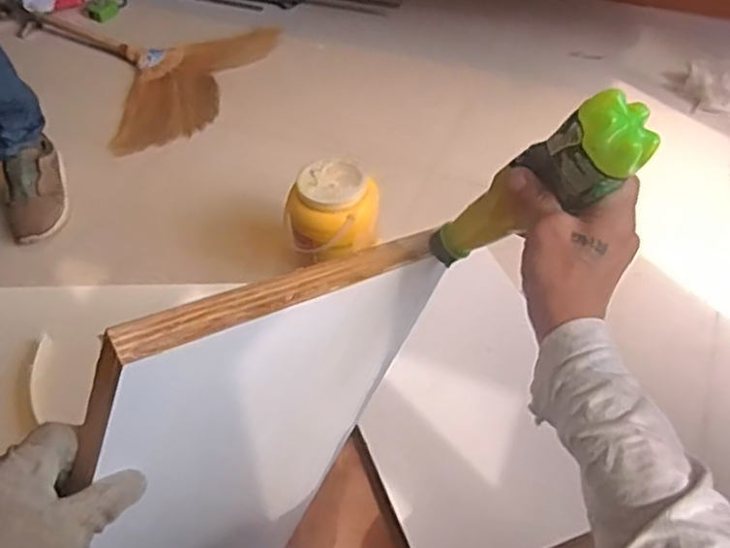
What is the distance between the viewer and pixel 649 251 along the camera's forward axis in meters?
1.43

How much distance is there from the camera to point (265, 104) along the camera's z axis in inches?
64.96

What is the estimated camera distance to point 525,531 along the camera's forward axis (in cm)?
84.1

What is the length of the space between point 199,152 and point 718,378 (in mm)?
1161

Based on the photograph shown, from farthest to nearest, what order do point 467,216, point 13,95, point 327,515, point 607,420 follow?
1. point 13,95
2. point 327,515
3. point 467,216
4. point 607,420

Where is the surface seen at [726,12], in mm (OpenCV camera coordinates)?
(969, -702, 1838)

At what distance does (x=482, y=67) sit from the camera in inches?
67.74

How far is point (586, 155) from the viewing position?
426 mm

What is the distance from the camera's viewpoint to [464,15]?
1902mm

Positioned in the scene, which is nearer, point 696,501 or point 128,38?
point 696,501

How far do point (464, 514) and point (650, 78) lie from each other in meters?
1.24

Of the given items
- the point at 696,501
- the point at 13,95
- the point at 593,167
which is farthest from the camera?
the point at 13,95

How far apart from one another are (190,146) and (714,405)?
47.23 inches

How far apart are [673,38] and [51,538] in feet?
6.16

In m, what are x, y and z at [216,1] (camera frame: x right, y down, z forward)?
(-0.428, -0.785, 1.976)

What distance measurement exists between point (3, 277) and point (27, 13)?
0.95 metres

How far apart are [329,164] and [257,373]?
0.77 metres

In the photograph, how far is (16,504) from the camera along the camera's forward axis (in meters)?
0.38

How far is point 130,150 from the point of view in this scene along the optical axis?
159.7 cm

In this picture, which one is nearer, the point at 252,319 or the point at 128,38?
the point at 252,319

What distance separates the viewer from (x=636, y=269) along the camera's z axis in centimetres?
129.6

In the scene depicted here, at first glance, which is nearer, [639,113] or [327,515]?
[639,113]

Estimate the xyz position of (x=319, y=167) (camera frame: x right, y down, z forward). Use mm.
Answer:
(-79, -184, 1182)
